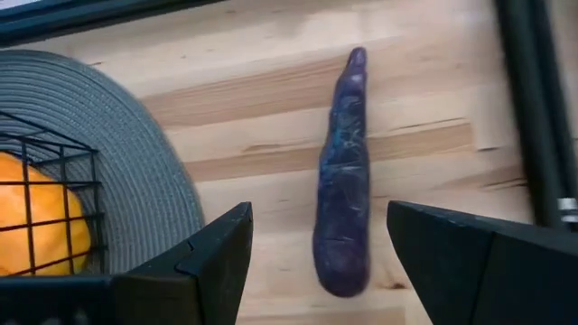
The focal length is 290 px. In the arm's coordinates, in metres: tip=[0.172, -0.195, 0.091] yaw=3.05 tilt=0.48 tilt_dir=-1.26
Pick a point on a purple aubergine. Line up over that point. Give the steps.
Purple aubergine: pixel (344, 181)
Where the gripper would land: (334, 201)
Gap right in the picture ≈ 0.006 m
Gap up in the picture ≈ 0.013 m
Picture right, in the arm's axes = (cos(yaw), sin(yaw)) = (cos(3.05), sin(3.05)) = (-0.996, 0.091)
Picture up, in the arm's axes = (-sin(yaw), cos(yaw)) = (-0.091, -0.996)
Move = gap right · picture right + gap up · picture up = 0.006 · (-0.996, 0.091) + 0.013 · (-0.091, -0.996) = (-0.007, -0.012) m
New position = tip + move = (0.172, -0.195) + (-0.007, -0.012) = (0.165, -0.207) m
Distance to move = √((-0.007)² + (-0.012)²) = 0.014 m
Lined up before moving (within 0.02 m)? 0.014 < 0.02, so yes
